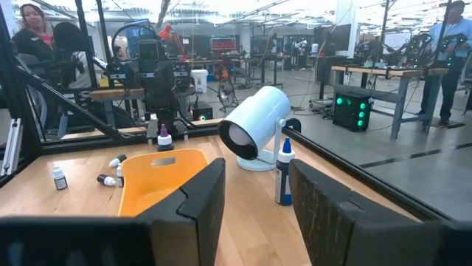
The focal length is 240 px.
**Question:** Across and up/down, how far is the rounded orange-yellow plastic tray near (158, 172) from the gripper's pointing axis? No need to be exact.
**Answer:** The gripper should go 15 cm left and 17 cm down.

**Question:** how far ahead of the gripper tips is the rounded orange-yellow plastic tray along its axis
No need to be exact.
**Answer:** Roughly 29 cm ahead of the tips.

